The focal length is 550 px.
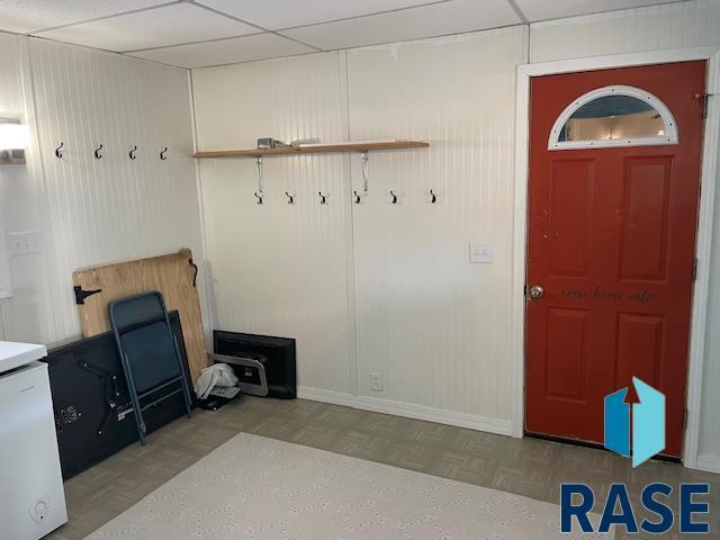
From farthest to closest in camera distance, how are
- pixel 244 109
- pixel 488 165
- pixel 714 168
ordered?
pixel 244 109 → pixel 488 165 → pixel 714 168

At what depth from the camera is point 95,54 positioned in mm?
3295

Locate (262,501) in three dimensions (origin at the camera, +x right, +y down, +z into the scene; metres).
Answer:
(-0.49, 1.17, 2.79)

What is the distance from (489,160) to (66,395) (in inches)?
106

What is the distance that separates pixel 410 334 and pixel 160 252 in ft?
5.96

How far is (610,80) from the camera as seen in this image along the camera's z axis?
2832mm

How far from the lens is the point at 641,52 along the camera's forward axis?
2727 mm

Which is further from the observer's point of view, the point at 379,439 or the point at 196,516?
the point at 379,439

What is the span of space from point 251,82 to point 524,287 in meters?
2.28

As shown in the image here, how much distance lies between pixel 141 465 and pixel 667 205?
10.5 feet

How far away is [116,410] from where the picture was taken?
10.9ft

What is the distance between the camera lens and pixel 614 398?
3084 millimetres

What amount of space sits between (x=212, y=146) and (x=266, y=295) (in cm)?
115

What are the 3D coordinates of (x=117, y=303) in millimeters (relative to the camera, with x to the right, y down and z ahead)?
(-1496, 205, 3406)

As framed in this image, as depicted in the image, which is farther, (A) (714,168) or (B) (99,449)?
(B) (99,449)

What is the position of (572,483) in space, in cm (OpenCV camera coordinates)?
(110, 110, 286)

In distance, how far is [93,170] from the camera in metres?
3.35

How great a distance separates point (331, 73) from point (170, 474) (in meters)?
2.59

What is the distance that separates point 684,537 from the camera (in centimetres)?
243

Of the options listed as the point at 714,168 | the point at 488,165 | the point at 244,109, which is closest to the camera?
the point at 714,168

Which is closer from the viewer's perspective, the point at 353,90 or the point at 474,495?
the point at 474,495

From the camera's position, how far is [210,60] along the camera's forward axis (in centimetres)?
366

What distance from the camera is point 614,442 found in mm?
3094
